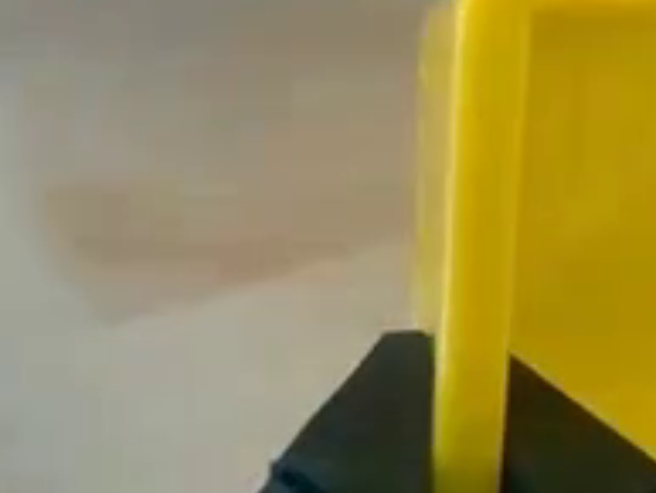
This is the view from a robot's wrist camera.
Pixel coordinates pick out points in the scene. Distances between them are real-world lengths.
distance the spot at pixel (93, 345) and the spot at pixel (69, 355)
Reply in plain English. Straight-line distance, the spot at pixel (93, 345) to the spot at pixel (69, 355): 0.005 m.
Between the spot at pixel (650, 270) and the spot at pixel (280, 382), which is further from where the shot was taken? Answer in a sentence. Of the spot at pixel (280, 382) and the spot at pixel (650, 270), the more distant from the viewpoint is the spot at pixel (280, 382).
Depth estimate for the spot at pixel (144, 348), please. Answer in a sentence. The scene depth at the spot at pixel (144, 348) is 0.202 m.
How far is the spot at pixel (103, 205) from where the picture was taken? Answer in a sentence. In this image, the depth of the spot at pixel (103, 205) is roughly 0.193 m.
